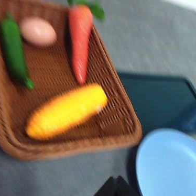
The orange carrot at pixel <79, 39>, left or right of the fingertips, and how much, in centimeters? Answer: 6.3 centimeters to the left.
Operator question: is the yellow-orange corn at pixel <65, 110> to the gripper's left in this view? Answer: Yes.
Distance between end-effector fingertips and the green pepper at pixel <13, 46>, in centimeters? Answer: 30.9 centimeters.
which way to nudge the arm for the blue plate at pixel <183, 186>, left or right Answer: Right.
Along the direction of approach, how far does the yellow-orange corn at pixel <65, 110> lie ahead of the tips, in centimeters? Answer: 19.9 centimeters.
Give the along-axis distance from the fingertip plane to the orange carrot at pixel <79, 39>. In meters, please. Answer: 0.331 meters.
